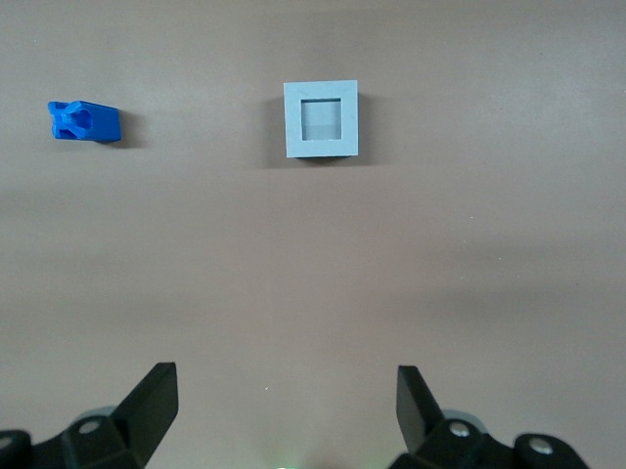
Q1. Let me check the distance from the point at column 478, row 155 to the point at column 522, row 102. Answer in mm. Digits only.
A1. 94

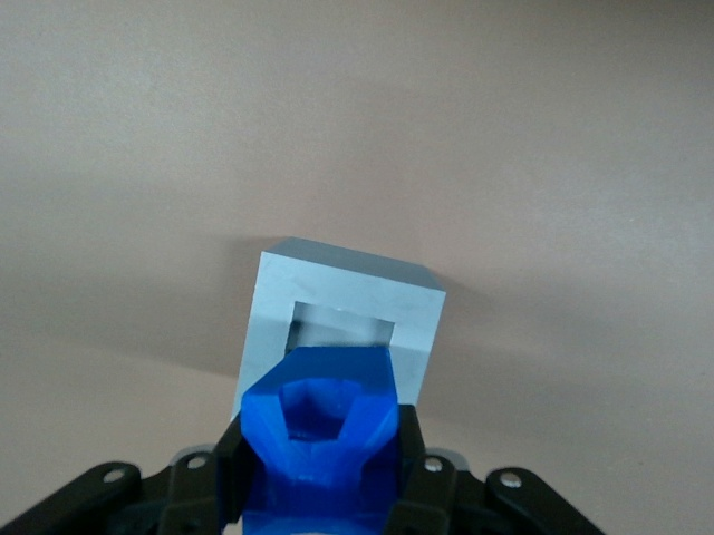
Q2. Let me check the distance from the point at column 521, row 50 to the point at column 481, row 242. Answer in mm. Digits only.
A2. 120

